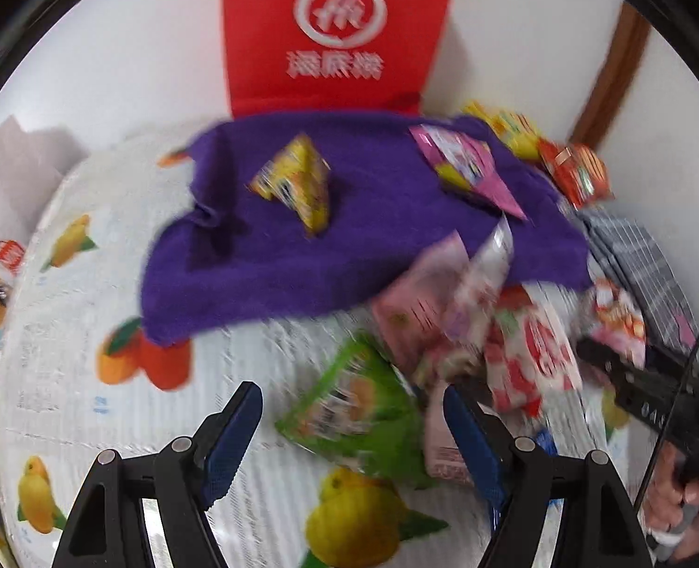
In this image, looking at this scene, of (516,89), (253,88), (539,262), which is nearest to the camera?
(539,262)

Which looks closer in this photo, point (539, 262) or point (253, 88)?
point (539, 262)

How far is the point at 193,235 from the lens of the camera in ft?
0.508

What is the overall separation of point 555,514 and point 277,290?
240 mm

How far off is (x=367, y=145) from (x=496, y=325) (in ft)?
0.743

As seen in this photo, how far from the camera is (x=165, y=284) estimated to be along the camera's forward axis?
138 mm

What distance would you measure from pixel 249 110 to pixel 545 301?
0.348 metres

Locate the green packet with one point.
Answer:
[357, 406]

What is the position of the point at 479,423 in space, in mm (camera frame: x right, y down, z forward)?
(41, 43, 76)

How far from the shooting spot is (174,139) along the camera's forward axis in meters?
0.290

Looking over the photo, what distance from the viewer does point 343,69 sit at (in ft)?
0.790

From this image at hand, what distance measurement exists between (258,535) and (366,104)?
1.269ft

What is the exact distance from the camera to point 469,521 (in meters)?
0.113

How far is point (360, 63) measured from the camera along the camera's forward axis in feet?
0.779

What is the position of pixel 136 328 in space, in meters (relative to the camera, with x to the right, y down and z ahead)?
(-0.145, 0.027, 0.154)

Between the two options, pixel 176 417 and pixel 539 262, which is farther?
pixel 539 262

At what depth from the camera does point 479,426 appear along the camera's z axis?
0.075m

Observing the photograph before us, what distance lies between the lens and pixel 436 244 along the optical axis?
21.8cm
